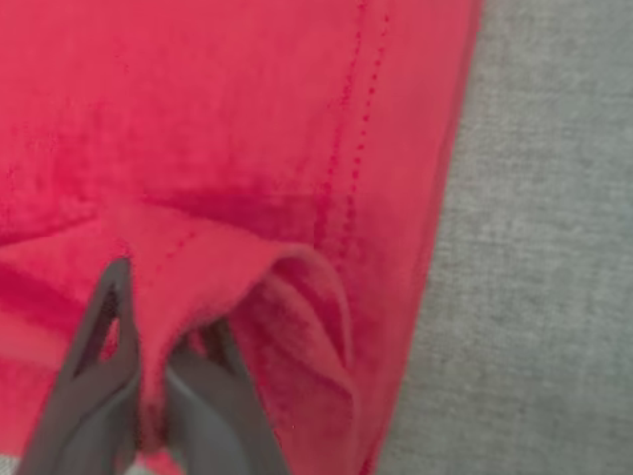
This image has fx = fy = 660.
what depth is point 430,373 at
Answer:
0.113 meters
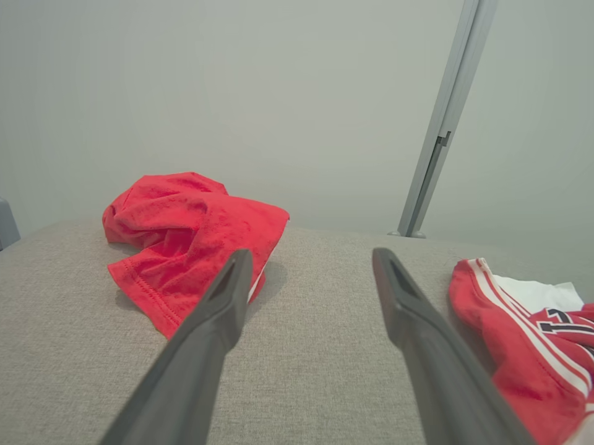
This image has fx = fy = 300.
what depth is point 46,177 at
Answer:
0.708 meters
